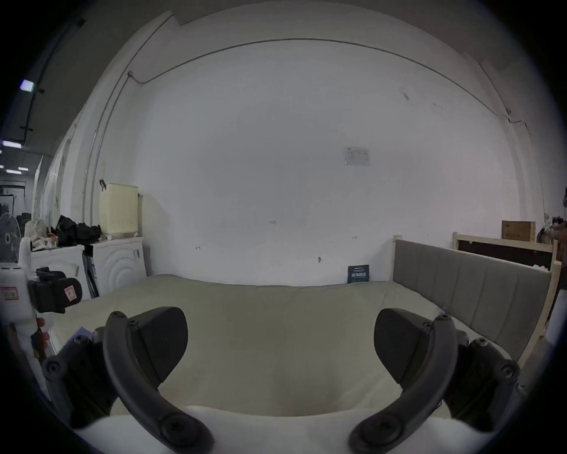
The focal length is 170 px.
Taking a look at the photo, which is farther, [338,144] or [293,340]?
[338,144]

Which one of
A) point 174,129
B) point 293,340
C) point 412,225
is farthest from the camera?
point 174,129

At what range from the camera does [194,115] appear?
1238mm

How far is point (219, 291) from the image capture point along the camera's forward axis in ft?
3.386

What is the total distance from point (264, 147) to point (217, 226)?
28.61 inches

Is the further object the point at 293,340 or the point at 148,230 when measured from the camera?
the point at 148,230

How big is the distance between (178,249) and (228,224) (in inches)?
21.60

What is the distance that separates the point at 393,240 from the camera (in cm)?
114.4

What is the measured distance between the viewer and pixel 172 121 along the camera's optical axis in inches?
49.42

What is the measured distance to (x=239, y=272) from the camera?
124.6 cm

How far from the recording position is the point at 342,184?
118.8 cm

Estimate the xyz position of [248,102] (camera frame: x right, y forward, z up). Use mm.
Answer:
(-315, 1206, 1113)

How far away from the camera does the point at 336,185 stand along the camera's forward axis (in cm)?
119.1

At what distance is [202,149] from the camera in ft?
4.086

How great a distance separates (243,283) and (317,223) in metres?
0.729

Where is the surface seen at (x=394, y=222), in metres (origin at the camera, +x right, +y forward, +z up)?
(0.897, 1.162, 0.037)

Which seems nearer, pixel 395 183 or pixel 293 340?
pixel 293 340

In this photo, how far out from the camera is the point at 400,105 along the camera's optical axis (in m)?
1.124

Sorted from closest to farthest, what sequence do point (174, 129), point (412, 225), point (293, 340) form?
point (293, 340) → point (412, 225) → point (174, 129)

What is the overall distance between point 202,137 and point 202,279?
48.72 inches

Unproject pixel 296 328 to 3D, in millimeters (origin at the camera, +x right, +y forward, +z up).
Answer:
(54, 638, -435)

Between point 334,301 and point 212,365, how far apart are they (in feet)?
2.358

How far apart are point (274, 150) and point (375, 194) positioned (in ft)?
2.804
